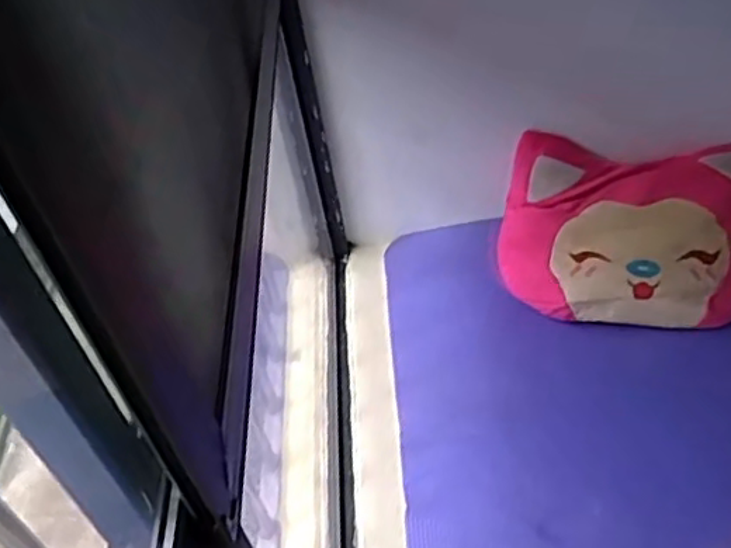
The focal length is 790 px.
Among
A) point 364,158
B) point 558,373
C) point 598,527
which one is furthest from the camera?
point 364,158

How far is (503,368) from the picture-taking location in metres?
1.313

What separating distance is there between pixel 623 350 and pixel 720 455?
21.0 centimetres

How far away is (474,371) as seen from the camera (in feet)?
4.342

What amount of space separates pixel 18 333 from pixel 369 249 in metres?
1.237

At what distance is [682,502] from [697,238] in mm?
424

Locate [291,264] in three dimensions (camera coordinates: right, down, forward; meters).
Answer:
(-0.143, -0.018, 1.529)

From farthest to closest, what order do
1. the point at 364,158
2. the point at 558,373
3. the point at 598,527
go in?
1. the point at 364,158
2. the point at 558,373
3. the point at 598,527

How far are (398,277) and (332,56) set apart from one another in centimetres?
43.7

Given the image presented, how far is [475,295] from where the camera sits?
1.403 m

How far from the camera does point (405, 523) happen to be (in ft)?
3.770

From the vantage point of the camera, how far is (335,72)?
4.144 feet

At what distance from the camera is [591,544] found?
1103 millimetres

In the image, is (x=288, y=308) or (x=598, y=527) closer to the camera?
(x=598, y=527)

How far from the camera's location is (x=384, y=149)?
1449 mm

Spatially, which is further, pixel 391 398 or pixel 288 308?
pixel 288 308

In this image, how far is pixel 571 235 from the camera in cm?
134.4

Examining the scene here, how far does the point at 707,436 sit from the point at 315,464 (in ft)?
1.952

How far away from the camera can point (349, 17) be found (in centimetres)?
118.1

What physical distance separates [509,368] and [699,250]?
35.7cm

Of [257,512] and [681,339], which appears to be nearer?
[257,512]

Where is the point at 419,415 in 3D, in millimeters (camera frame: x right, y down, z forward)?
(88, 229, 1291)

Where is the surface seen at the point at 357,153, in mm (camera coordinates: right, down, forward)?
(-14, -215, 1422)
